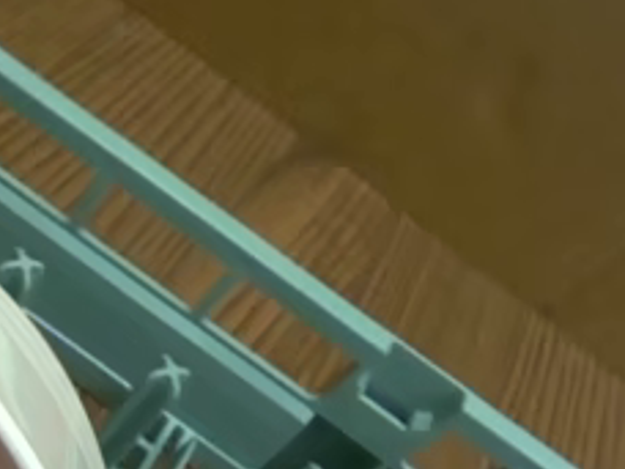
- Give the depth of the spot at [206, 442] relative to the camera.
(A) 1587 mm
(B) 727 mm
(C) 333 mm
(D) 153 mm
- C
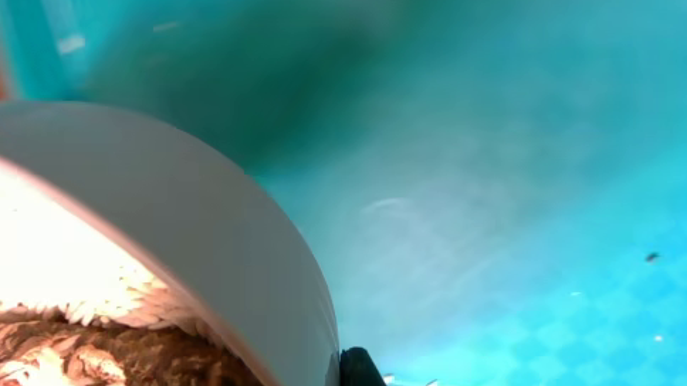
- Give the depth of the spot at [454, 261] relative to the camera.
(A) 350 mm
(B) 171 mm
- B
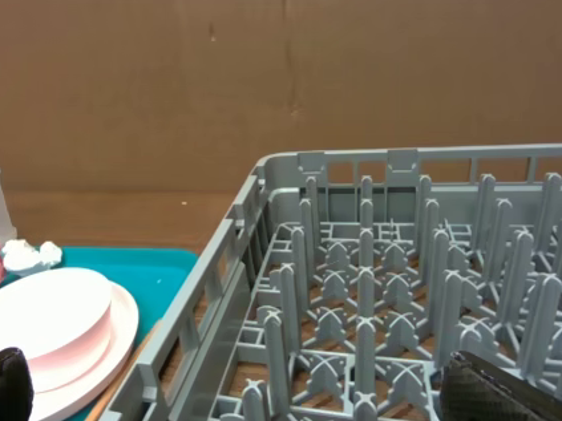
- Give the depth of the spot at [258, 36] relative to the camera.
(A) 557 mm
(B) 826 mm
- A
